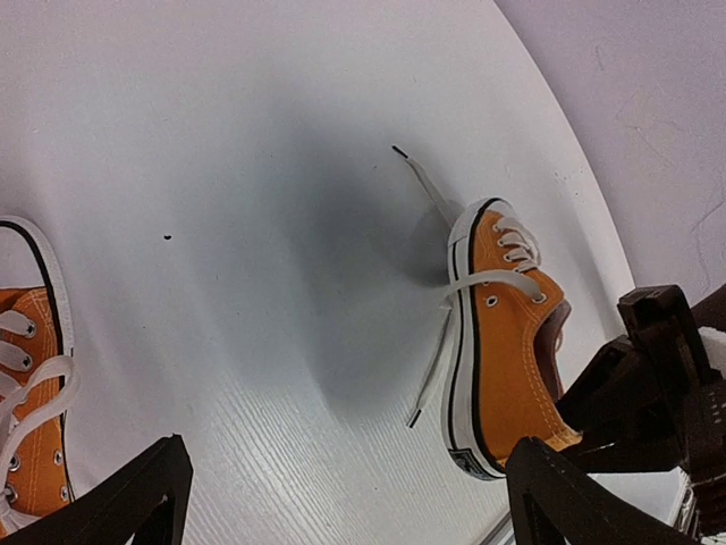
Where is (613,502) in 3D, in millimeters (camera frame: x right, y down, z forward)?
(52, 48, 55)

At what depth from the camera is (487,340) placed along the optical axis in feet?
0.68

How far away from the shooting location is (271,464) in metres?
0.23

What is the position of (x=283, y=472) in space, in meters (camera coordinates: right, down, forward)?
(-0.048, 0.142, 0.237)

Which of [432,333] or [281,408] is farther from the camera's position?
[432,333]

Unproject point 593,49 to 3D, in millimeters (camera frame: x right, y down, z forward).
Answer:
(429, -385, 522)

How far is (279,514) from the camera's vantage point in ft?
0.74

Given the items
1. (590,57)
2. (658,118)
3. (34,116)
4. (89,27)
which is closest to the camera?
(34,116)

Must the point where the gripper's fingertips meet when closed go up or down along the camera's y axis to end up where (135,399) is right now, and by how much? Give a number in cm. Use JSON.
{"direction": "down", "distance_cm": 3.1}

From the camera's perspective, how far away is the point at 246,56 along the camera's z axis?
0.987 feet

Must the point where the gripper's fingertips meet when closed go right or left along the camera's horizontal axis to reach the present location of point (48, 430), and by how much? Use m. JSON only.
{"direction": "left", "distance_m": 0.154}

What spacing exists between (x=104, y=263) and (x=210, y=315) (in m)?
0.08

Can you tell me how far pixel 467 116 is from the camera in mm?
431

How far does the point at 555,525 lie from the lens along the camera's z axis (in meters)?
0.07

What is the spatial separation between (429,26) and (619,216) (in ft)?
1.61

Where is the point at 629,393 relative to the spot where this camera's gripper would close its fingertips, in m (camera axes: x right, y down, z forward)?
(0.124, 0.006, 0.043)

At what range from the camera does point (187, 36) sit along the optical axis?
0.28 m

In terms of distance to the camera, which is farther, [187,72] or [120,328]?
[187,72]

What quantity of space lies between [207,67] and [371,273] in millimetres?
222

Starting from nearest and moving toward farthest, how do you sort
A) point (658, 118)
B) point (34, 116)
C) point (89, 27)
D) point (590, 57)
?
point (34, 116) → point (89, 27) → point (658, 118) → point (590, 57)

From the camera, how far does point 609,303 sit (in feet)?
1.70

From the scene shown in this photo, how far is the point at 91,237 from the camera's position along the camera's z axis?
21.1 centimetres

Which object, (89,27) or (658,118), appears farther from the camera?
(658,118)

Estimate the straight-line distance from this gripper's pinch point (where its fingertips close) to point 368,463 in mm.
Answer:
201

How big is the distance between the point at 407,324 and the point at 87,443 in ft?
0.83

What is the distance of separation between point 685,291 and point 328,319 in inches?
27.42

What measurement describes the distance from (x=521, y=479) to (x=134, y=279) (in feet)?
0.77
